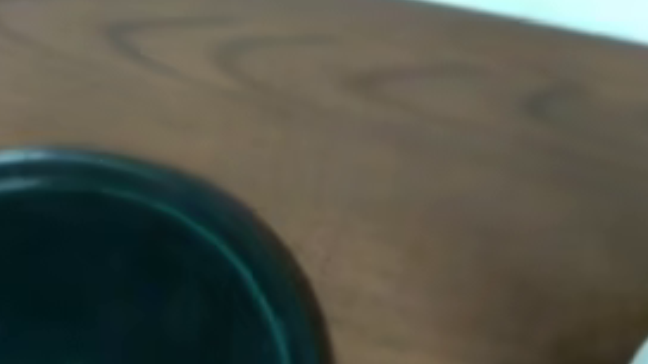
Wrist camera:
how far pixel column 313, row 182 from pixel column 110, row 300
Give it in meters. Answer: roughly 0.149 m
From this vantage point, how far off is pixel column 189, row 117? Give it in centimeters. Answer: roughly 56.2 cm
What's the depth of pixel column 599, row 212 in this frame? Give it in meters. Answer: roughly 0.508 m
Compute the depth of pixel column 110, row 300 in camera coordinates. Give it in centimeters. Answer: roughly 47.2 cm
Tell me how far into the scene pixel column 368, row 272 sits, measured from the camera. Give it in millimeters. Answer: roughly 485 mm
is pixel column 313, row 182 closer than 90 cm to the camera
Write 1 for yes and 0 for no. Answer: 1
